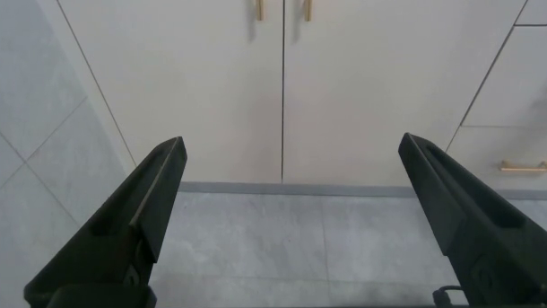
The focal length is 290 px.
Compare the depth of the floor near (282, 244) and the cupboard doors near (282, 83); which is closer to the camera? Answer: The cupboard doors.
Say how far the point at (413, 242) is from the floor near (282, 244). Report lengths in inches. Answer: 14.7 in.
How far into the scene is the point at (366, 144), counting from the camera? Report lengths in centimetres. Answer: 72.5 cm.
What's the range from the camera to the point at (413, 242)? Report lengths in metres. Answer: 0.832 m.
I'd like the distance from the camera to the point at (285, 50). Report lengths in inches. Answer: 22.0 in.
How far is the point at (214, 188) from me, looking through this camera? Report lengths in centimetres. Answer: 94.1 cm.
